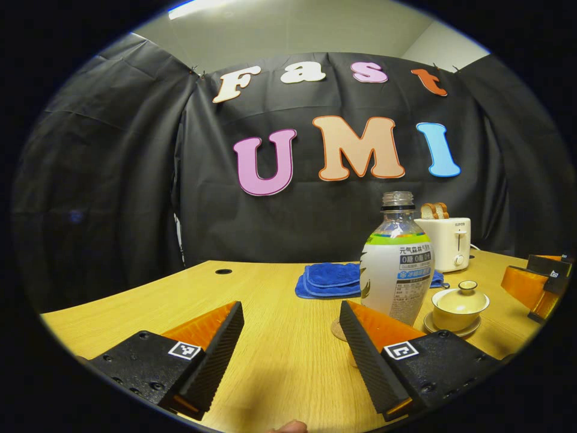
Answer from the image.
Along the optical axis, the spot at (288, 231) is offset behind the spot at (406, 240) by 59 cm.
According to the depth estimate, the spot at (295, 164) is 70 cm from the camera.
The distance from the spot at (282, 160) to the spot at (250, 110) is 34 cm.
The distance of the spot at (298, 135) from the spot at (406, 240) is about 71 cm.
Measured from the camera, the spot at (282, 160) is 71 cm away.
